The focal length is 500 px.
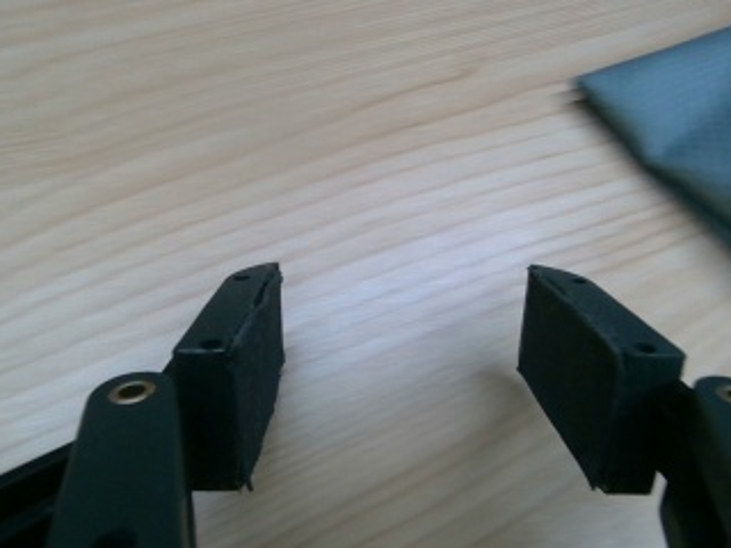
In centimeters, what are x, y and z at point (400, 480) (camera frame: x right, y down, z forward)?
(0.7, 4.1, 9.7)

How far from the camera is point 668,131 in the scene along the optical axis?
15.7 centimetres

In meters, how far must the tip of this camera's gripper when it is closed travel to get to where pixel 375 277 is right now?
0.011

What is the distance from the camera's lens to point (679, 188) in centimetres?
14.8

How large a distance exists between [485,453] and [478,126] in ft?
0.319

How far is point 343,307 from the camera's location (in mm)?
116

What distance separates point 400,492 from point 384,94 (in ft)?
0.381

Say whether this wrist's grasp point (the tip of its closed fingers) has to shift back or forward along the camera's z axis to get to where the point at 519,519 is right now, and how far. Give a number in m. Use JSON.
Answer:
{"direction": "back", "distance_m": 0.017}

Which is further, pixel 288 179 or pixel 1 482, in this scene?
pixel 288 179

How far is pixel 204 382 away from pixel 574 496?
3.05 inches

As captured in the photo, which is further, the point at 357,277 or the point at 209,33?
the point at 209,33

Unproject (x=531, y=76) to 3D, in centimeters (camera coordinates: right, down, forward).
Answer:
(5.6, -6.7, 16.9)

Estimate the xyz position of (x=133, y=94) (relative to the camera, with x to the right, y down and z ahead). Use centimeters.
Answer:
(-7.0, -5.4, 14.5)

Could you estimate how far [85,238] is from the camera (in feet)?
0.387

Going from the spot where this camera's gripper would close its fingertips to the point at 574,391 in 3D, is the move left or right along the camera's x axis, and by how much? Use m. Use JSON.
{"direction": "right", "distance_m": 0.025}

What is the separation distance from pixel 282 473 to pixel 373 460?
0.060 ft

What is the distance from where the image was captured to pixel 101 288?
0.112 metres

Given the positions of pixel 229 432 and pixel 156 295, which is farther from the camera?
pixel 156 295

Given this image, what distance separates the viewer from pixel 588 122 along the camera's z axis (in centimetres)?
16.0

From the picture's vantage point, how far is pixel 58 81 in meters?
0.146

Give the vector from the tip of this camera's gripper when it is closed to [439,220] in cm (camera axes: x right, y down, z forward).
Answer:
(1.2, -2.1, 2.0)

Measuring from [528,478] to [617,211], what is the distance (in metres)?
0.081

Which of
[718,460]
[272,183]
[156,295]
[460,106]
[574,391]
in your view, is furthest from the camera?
[460,106]

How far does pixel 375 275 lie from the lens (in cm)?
12.1

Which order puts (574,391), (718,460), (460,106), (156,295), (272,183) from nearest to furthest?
1. (718,460)
2. (574,391)
3. (156,295)
4. (272,183)
5. (460,106)

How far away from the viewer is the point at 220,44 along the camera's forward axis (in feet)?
0.531

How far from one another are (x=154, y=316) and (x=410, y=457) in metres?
0.064
